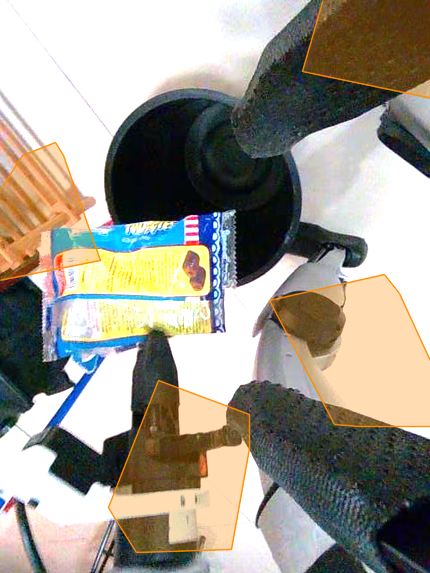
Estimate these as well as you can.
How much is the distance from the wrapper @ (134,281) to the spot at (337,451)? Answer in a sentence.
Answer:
I'd say 8.8 in.
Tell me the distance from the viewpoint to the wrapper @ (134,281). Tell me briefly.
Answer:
10.7 in or so.
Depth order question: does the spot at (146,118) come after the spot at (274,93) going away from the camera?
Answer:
yes
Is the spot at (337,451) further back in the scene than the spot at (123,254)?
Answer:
no
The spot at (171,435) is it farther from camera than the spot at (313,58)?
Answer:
yes
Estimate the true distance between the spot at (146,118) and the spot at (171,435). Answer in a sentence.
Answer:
It's about 15.0 in.
